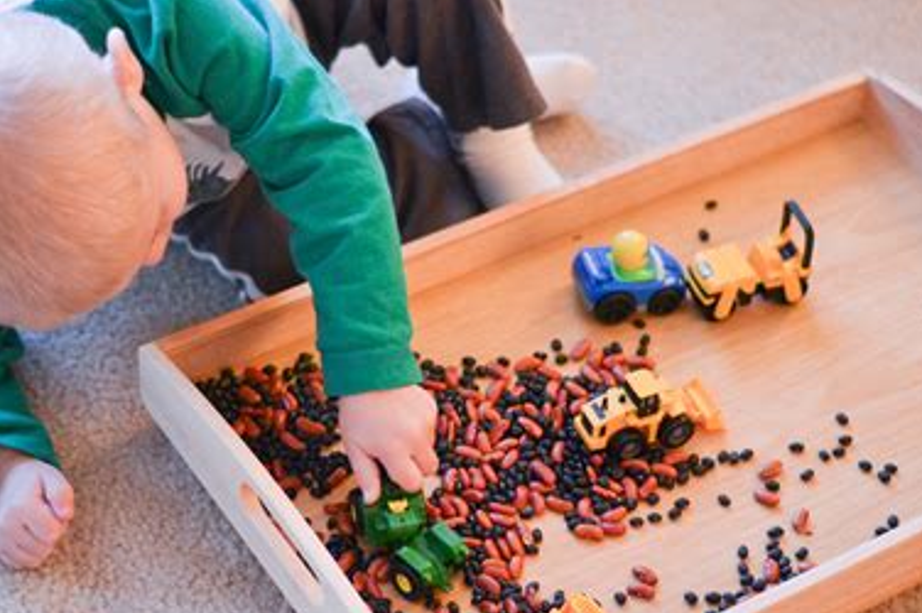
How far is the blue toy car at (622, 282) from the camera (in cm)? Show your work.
Edges: (572, 276), (685, 277)
Physical size: about 9.7 cm
Size in the image = sqrt((685 - 572)^2 + (277 - 276)^2) = 113 px
Focal length: about 1530 px
Distance from the camera = focal length * physical size / size in the image = 1530 * 9.7 / 113 = 131.3 cm
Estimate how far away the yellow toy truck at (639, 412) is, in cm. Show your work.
Edges: (573, 426), (716, 405)
Physical size: about 11.3 cm
Size in the image = sqrt((716 - 573)^2 + (426 - 405)^2) = 145 px
Distance from the camera = focal length * physical size / size in the image = 1530 * 11.3 / 145 = 119.2 cm
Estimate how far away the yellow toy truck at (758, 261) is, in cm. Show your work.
Edges: (694, 305), (815, 234)
Physical size: about 12.0 cm
Size in the image = sqrt((815 - 694)^2 + (305 - 234)^2) = 140 px
Distance from the camera = focal length * physical size / size in the image = 1530 * 12.0 / 140 = 131.1 cm
